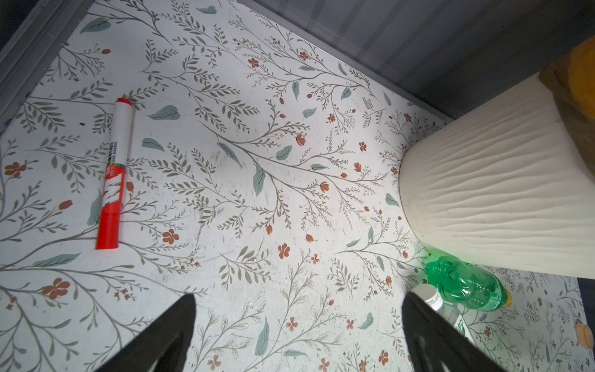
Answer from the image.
**Rotate the picture 90 degrees clockwise: which edge, bottom or top, is the green bottle at pixel column 468, row 285 now closer to?**
bottom

**Would shoving the green bottle at pixel column 468, row 285 leftward bring it closer to the middle of the picture?**
yes

